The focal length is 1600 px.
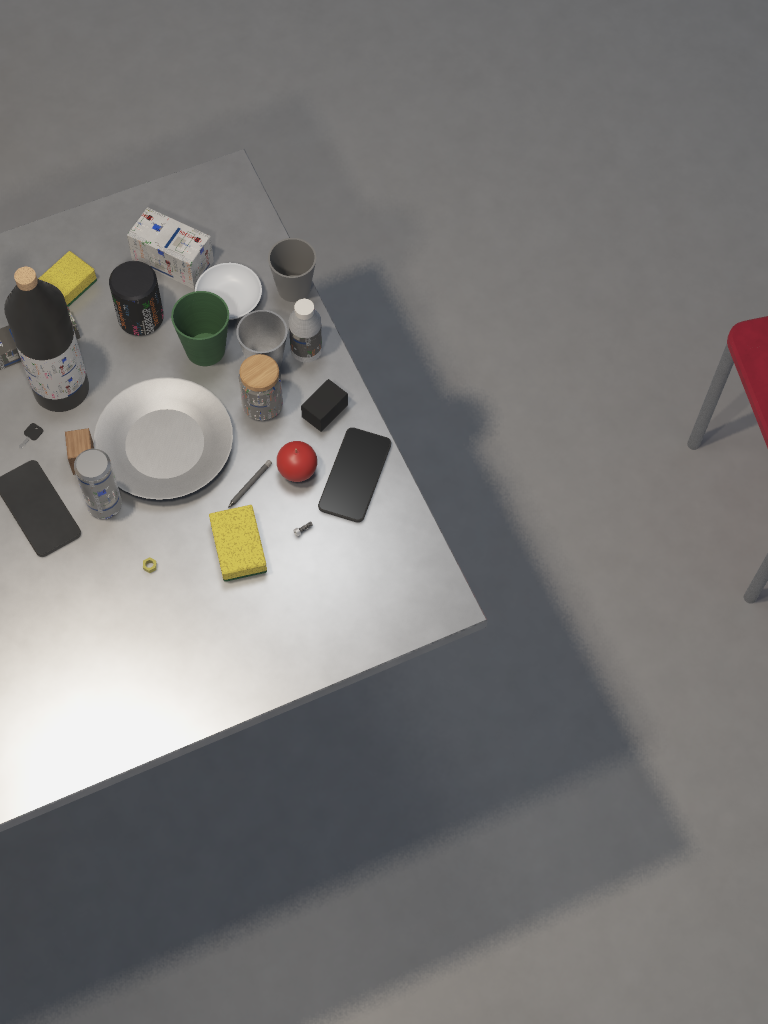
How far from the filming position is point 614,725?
3.289 metres

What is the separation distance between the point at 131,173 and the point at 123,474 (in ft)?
5.354

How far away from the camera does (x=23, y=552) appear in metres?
2.402

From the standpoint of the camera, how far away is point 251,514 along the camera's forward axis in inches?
94.57

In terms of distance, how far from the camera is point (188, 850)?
124.43 inches

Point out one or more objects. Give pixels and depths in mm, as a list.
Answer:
- can (136, 298): 2474 mm
- cup (292, 268): 2610 mm

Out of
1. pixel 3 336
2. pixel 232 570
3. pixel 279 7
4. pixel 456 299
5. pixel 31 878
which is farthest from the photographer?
pixel 279 7

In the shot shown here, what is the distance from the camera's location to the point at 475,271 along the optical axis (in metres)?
3.769

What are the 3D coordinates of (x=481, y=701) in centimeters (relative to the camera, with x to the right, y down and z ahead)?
(20.1, 39.1, 330.6)

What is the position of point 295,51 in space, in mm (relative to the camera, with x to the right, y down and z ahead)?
(-223, -1163, 4050)

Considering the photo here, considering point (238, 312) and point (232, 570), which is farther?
point (238, 312)

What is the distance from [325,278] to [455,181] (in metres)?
0.421

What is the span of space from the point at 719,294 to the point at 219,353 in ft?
5.353

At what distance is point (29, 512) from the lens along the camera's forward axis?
2.422 m

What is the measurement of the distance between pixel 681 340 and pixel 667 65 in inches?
32.08

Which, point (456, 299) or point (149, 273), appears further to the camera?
point (456, 299)

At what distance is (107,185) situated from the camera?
151.89 inches

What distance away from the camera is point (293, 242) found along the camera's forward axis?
8.396ft
